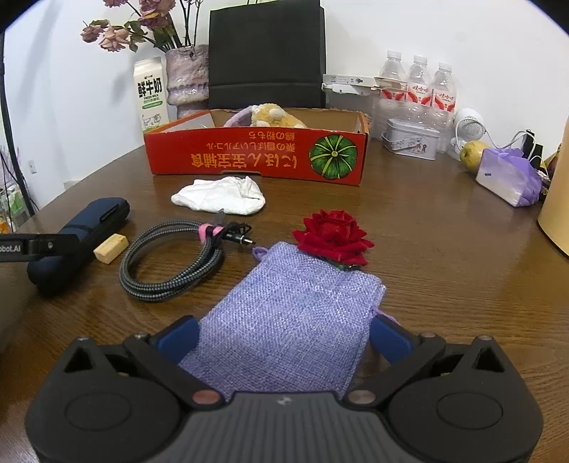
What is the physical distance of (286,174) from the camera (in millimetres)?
334

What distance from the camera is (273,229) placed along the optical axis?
245 millimetres

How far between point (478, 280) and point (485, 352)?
0.153 meters

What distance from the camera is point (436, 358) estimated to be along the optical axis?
0.072m

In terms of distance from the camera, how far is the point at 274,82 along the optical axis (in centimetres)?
46.1

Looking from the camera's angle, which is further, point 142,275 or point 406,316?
point 142,275

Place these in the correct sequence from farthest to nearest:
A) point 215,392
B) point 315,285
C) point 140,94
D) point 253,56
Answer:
point 140,94, point 253,56, point 315,285, point 215,392

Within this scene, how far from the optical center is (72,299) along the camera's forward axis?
0.169 metres

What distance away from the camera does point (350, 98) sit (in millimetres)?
455

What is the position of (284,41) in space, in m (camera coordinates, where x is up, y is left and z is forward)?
(0.427, 0.002, 0.399)

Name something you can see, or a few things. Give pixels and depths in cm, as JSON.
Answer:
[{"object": "crumpled white cloth", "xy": [221, 196], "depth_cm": 27.7}, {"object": "yellow plush toy", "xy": [274, 116], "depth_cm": 38.0}, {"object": "open red cardboard box", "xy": [256, 156], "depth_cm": 32.6}, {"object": "red rose", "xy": [332, 236], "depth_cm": 18.4}, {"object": "purple cloth pouch", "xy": [294, 313], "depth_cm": 15.9}]

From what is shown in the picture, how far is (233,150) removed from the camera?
32.5 cm

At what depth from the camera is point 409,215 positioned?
10.60 inches

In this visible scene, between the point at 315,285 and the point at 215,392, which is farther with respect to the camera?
the point at 315,285

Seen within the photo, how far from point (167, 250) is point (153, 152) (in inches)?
8.92

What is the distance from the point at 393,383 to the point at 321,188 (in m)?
0.282

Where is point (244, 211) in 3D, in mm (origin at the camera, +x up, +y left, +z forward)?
(44, 41, 257)

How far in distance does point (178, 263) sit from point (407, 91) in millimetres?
563
